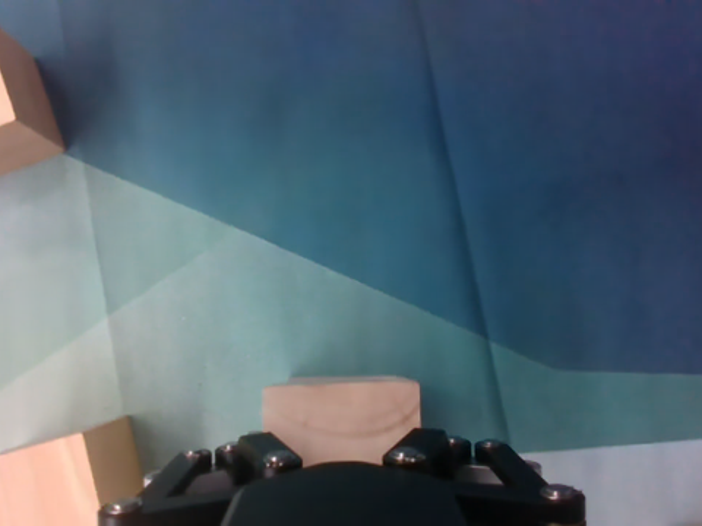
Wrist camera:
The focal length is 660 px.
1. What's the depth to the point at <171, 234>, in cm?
I'd say 37.8 cm.
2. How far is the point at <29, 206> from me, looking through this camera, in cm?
The point at <29, 206> sits about 37.8 cm away.
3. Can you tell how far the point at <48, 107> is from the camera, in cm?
Roughly 38.1 cm from the viewpoint.
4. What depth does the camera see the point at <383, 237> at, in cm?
37.9 cm or so.
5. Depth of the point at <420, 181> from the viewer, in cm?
Roughly 38.3 cm.
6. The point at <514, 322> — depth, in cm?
37.5 cm, roughly.
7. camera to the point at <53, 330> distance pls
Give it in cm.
About 37.1 cm from the camera.
